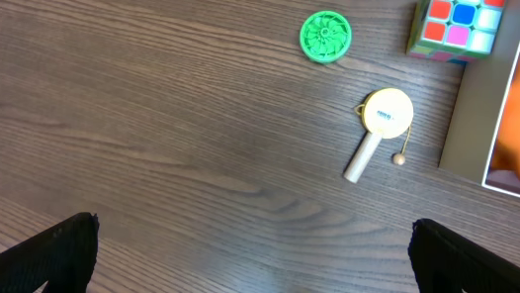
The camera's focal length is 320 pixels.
Operator: Tap the handle on its left side, camera view. Does the handle end up closer or farther, relative to the colour cube at (460, 6)?
Robot: Closer.
Operator: Which half of the frame is the better place to drop a tool that must not touch the handle, right or left?
Robot: Left.
Operator: If the round green toy at (326, 30) and the colour cube at (460, 6) got mixed up and traded places, where would the colour cube at (460, 6) sit relative to the round green toy at (326, 30) afterward, left or right?
Robot: Left.
Operator: Sweeping your gaze up the frame from its lower edge, which would you notice first, the colour cube at (460, 6) or the handle?
Robot: The handle.
